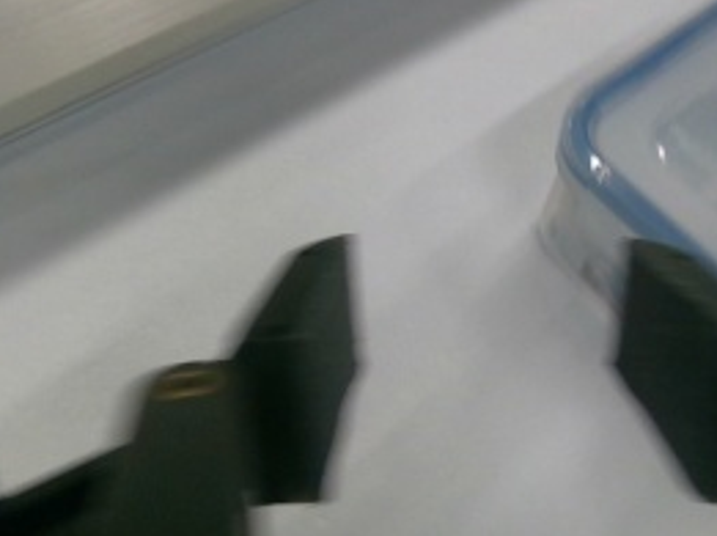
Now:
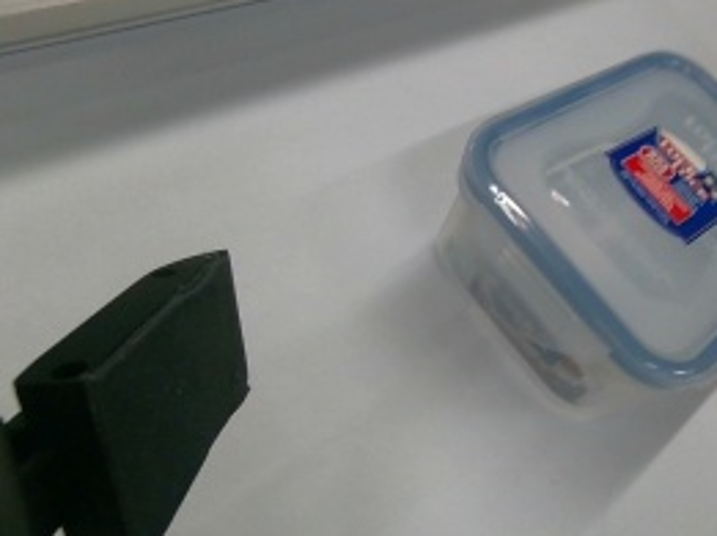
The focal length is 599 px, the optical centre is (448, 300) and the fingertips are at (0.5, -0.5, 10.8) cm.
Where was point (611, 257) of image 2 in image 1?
out of view
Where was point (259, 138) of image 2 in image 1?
[343, 140]
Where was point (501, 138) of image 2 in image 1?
[601, 109]
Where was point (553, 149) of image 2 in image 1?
[662, 110]
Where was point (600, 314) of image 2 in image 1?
out of view
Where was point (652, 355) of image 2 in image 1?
out of view
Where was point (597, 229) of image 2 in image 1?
out of view
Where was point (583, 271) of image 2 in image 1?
[710, 250]
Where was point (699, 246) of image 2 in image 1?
out of view
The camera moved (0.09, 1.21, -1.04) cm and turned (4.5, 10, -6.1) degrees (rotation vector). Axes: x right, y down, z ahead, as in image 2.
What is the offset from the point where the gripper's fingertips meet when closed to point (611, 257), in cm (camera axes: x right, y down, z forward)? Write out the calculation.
Same point in image 1: out of view, so can't triangulate
Estimated depth ≈ 15.9 cm
Right of the camera = (x − centre x) × depth / focal length = (611 − 448) × 15.9 / 599 = 4.3 cm
Down from the camera = (y − centre y) × depth / focal length = (257 − 300) × 15.9 / 599 = -1.1 cm
From the fingertips = (right, down, depth) − fingertips = (4.3, -1.1, 15.9) − (0.5, -0.5, 10.8) = (3.8, -0.6, 5.1) cm
Would closing now pinch that exact spot? no
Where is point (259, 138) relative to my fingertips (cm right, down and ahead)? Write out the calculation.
Same point in image 1: (343, 140)
Lens distortion: small
With the camera's turn undone = (343, 140) rotated by (-4.5, -10, 6.1) degrees = (250, 167)
Shift in y = 167 − 138 = 29 px
Pixels from centre = 167 − 300 = -133 px
Depth = (focal length × move down − pixels from centre × move ahead) / shift = (599 × 1.21 − (-133) × (-1.04)) / 29 = (724.79 − 138.32) / 29 = 586.47 / 29 = 20.2 cm
Right of the camera = (x − centre x) × depth / focal length = (259 − 448) × 20.2 / 599 = -6.4 cm
Down from the camera = (y − centre y) × depth / focal length = (138 − 300) × 20.2 / 599 = -5.5 cm
From the fingertips = (right, down, depth) − fingertips = (-6.4, -5.5, 20.2) − (0.5, -0.5, 10.8) = (-6.9, -5.0, 9.4) cm
Would closing now pinch that exact spot? no
